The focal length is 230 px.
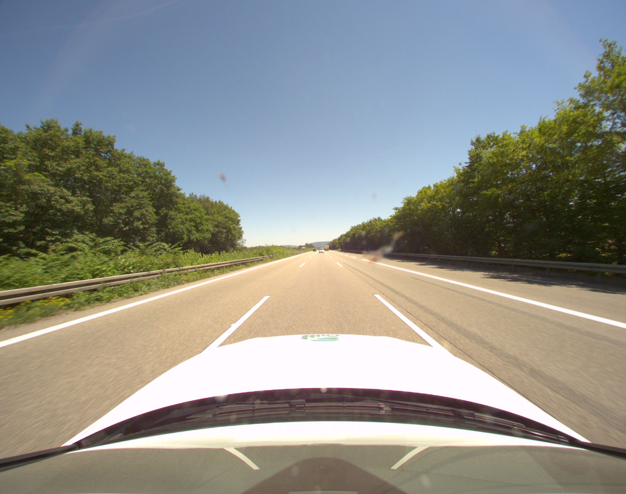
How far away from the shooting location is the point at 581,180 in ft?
37.0

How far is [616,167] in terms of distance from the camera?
9.59 metres

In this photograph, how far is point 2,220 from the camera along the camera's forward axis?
23.7m

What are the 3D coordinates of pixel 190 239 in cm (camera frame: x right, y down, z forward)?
(-2756, -125, 5095)

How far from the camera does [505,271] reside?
13.8 meters

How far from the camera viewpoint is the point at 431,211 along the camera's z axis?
25278mm

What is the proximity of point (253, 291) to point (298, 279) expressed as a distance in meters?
3.33

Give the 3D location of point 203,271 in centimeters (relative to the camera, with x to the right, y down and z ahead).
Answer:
(-637, 143, 1314)

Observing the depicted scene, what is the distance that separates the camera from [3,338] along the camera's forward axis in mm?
4193

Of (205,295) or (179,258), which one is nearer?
(205,295)

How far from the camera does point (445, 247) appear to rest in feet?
83.7

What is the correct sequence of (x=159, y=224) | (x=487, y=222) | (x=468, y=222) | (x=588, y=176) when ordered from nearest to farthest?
(x=588, y=176), (x=487, y=222), (x=468, y=222), (x=159, y=224)

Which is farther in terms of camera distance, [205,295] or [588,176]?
[588,176]

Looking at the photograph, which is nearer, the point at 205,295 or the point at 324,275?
the point at 205,295

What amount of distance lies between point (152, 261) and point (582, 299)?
14.5 m

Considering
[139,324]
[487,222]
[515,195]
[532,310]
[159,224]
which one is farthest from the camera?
[159,224]

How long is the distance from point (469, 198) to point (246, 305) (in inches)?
888

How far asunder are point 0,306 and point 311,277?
380 inches

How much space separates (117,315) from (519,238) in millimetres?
21261

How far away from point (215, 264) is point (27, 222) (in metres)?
31.4

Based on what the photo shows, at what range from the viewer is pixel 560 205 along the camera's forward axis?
1287 cm

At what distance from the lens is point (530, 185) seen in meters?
13.7

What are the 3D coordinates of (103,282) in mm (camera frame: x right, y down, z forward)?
(-6683, 1136, 7327)
